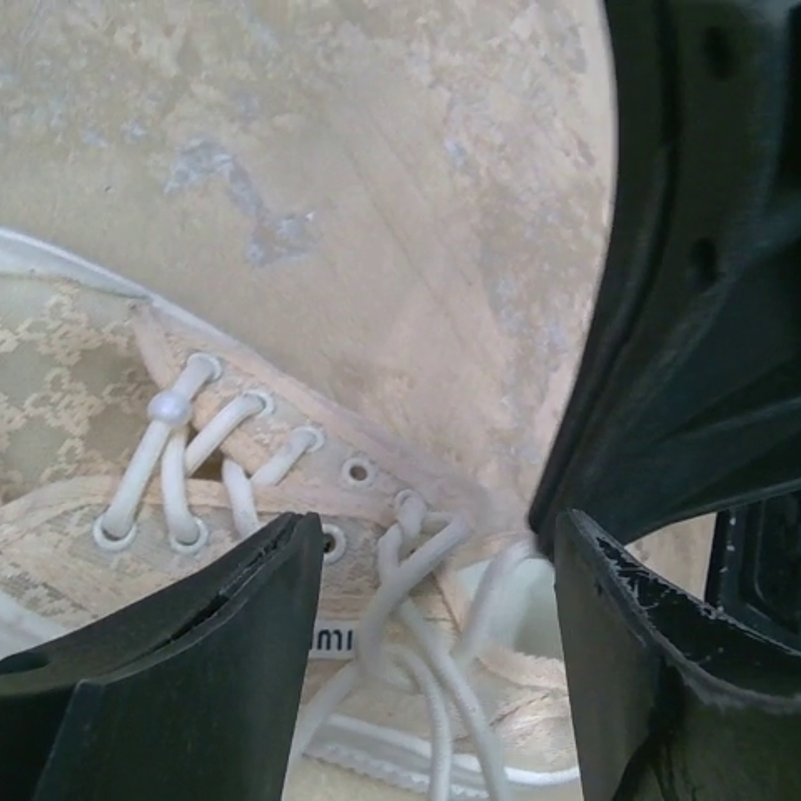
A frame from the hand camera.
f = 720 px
The shoe at (32, 443) closer than 2.2in to the fingertips? (yes/no)
No

